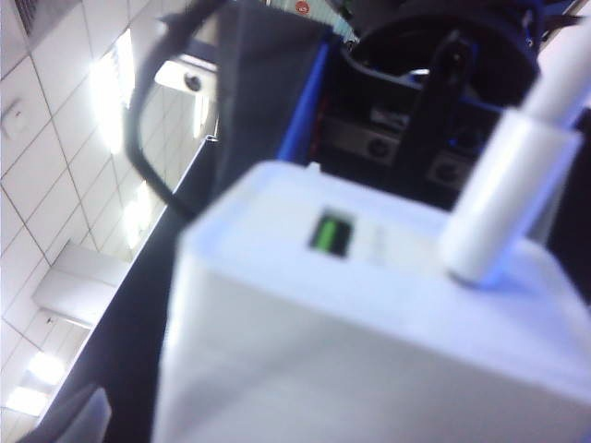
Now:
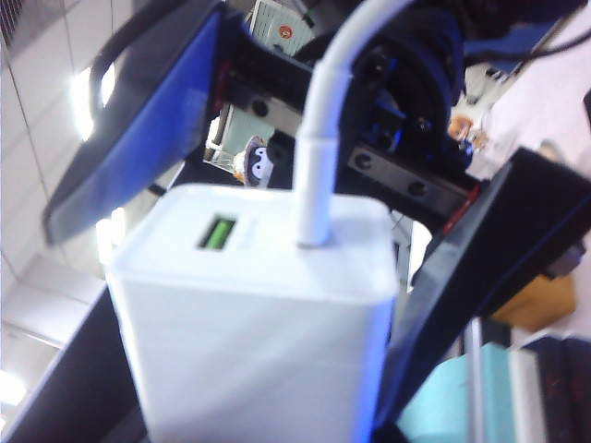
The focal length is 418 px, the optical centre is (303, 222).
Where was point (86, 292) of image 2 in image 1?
[115, 276]
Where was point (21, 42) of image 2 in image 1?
[40, 29]
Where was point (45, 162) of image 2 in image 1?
[70, 149]
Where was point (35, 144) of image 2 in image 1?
[59, 131]
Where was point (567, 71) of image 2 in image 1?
out of view
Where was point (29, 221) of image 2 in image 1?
[57, 208]
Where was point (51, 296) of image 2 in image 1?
[82, 280]
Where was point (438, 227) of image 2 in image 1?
moved
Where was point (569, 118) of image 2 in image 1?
out of view
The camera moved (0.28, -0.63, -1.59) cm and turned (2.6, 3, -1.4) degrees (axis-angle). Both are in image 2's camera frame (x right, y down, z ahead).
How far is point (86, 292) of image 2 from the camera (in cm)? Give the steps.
Match in image 1: (115, 276)
Lens distortion: small
Without the rotation = (115, 276) rotated by (-2.6, -3, 1.4) degrees = (85, 292)
Disparity in x = 85 - 86 = -1 px, too small to triangulate
Depth ≈ 321.6 cm
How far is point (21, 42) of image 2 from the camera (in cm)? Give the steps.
Match in image 1: (40, 29)
Lens distortion: small
Without the rotation = (40, 29) rotated by (-2.6, -3, 1.4) degrees = (19, 39)
Disparity in y = 39 - 42 = -3 px, too small to triangulate
Depth ≈ 224.5 cm
